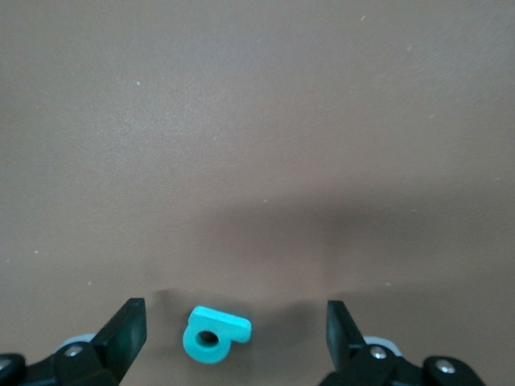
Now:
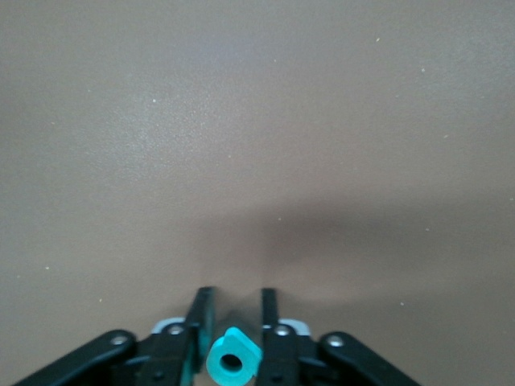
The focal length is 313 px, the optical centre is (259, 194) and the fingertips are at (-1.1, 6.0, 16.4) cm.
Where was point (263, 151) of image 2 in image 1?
[248, 133]
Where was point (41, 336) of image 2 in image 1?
[33, 319]
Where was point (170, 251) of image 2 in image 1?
[158, 234]
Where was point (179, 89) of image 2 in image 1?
[163, 71]
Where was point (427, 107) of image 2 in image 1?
[413, 86]
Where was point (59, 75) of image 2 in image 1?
[43, 58]
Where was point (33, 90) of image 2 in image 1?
[16, 74]
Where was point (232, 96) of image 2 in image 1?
[217, 78]
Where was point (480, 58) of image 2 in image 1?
[467, 35]
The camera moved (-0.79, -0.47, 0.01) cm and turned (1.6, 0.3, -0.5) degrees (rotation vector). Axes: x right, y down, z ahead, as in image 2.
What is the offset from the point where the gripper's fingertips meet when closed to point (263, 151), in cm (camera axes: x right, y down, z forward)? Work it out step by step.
In image 1: (248, 133)
Lens distortion: small
With the camera's turn undone = (248, 133) rotated by (-1.6, -0.3, 0.5) degrees = (247, 142)
Disparity in x = 247 - 263 = -16 px
Pixels from centre = 247 - 259 = -12 px
Depth = (focal length * move right - pixels from centre * move ahead) / disparity = (313 * (-0.79) - (-12) * 0.01) / (-16) = (-247.27 - (-0.12)) / (-16) = -247.15 / (-16) = 15.4 cm
Right of the camera = (x - centre x) * depth / focal length = (263 - 259) * 15.4 / 313 = 0.2 cm
Down from the camera = (y - centre y) * depth / focal length = (151 - 194) * 15.4 / 313 = -2.1 cm
From the fingertips = (right, down, depth) - fingertips = (0.2, -2.1, 15.4) - (-1.1, 6.0, 16.4) = (1.3, -8.1, -1.0) cm
Between the fingers? no
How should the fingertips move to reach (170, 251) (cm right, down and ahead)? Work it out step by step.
In image 1: (158, 234)
Lens distortion: small
With the camera's turn undone = (158, 234) rotated by (-1.6, -0.3, 0.5) degrees = (155, 242)
Disparity in x = 155 - 170 = -15 px
Pixels from centre = 155 - 259 = -104 px
Depth = (focal length * move right - pixels from centre * move ahead) / disparity = (313 * (-0.79) - (-104) * 0.01) / (-15) = (-247.27 - (-1.04)) / (-15) = -246.23 / (-15) = 16.4 cm
Right of the camera = (x - centre x) * depth / focal length = (170 - 259) * 16.4 / 313 = -4.7 cm
Down from the camera = (y - centre y) * depth / focal length = (251 - 194) * 16.4 / 313 = 3.0 cm
From the fingertips = (right, down, depth) - fingertips = (-4.7, 3.0, 16.4) - (-1.1, 6.0, 16.4) = (-3.6, -3.0, 0.0) cm
Between the fingers? no
